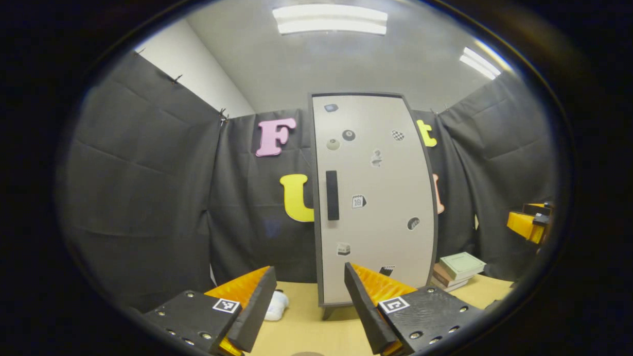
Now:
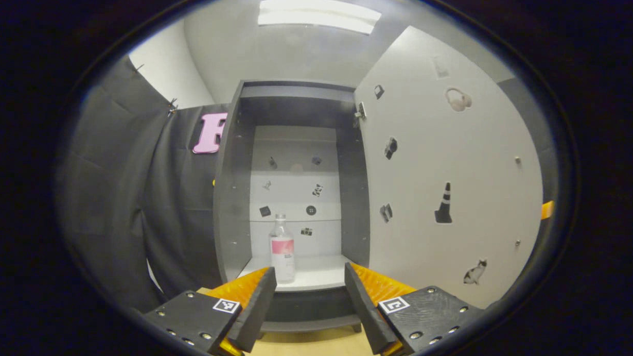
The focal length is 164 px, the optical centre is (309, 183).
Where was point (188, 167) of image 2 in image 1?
[253, 168]
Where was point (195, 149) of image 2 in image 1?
[258, 153]
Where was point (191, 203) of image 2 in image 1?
[260, 200]
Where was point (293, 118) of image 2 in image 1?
hidden
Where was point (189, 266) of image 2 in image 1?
[254, 258]
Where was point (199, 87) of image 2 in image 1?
[239, 97]
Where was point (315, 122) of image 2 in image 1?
hidden
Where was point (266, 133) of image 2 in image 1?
hidden
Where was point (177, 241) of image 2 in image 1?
[244, 235]
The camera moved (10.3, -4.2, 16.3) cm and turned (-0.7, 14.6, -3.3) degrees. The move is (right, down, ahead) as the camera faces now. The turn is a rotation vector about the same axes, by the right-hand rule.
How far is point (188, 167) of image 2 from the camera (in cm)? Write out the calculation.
In image 1: (253, 168)
Lens distortion: too large to triangulate
Depth: about 84.0 cm
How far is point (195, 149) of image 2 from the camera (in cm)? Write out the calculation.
In image 1: (258, 153)
Lens distortion: too large to triangulate
Depth: about 88.2 cm
